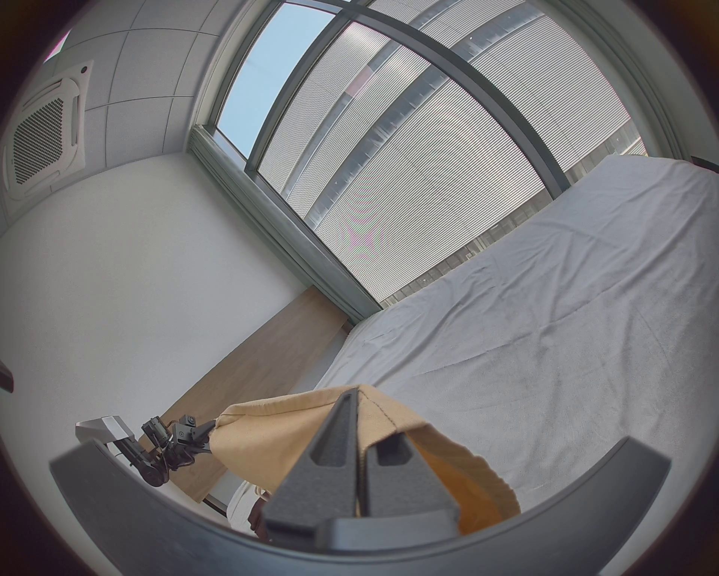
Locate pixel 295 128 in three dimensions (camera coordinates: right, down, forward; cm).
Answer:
(-46.4, -115.8, 112.0)

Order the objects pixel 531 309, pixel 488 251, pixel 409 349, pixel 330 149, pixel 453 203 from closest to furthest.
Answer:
pixel 531 309
pixel 409 349
pixel 488 251
pixel 453 203
pixel 330 149

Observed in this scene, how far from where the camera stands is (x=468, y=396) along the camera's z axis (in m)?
0.350

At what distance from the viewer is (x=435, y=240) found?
3.657 ft

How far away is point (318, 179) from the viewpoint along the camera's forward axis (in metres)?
1.253

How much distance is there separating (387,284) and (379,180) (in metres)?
0.703

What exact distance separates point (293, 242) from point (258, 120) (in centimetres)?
114.0

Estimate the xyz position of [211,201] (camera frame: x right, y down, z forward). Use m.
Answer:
(-1.281, -0.743, 1.337)

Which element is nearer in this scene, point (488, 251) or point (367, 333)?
point (488, 251)

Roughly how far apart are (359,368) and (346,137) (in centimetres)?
133.4

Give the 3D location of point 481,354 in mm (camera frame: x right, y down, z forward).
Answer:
(304, 163, 418)

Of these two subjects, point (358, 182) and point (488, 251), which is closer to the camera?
point (488, 251)

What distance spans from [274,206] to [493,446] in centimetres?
164.5

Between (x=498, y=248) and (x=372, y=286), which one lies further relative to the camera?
(x=372, y=286)

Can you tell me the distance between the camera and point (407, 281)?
1.315 meters

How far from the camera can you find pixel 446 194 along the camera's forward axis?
0.972 m

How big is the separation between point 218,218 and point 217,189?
15.77 inches

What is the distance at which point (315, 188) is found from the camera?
1294 millimetres

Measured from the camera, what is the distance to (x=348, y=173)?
1146 millimetres

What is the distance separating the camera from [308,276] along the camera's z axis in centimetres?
146.9

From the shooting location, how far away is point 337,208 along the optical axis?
1.296 metres

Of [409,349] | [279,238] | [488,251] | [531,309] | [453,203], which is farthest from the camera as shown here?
[279,238]

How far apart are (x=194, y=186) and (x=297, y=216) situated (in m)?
1.055
